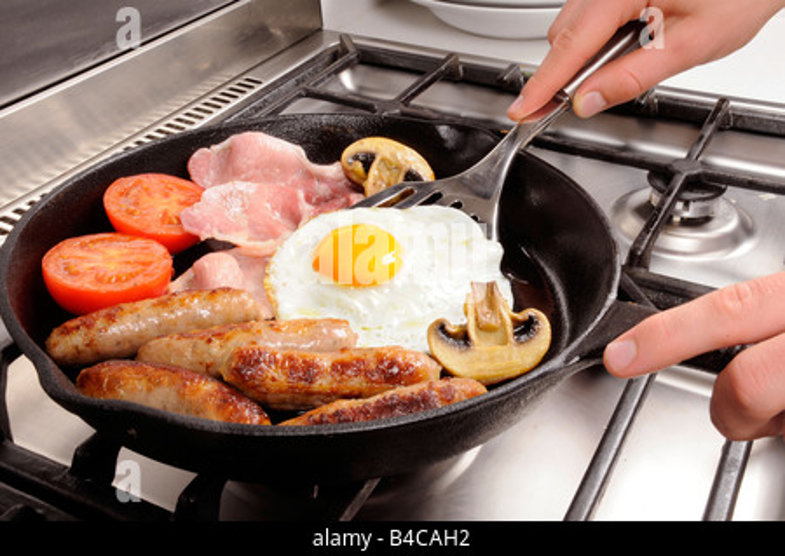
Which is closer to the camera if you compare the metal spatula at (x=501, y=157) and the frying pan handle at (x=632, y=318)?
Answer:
the frying pan handle
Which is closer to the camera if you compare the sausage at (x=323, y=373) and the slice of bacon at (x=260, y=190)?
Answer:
the sausage
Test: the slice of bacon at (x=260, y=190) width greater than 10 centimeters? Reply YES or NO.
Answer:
NO
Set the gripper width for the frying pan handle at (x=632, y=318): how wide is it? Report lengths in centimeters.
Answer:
2.9 centimeters
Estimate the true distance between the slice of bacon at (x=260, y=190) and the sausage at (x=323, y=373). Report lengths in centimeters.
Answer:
17.1 centimeters
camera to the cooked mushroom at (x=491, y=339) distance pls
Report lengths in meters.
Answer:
0.536 meters
